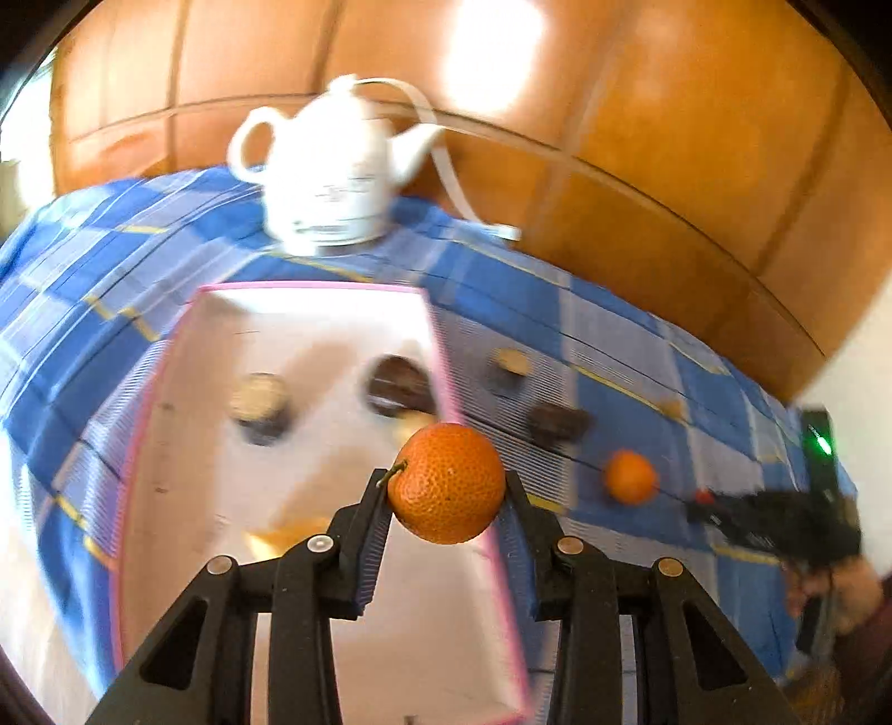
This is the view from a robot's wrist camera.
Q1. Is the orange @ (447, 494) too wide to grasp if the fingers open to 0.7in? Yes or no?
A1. yes

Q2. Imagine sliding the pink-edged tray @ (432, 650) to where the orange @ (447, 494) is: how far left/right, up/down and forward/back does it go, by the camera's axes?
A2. 0.3in to the right / 4.1in up / 1.8in back

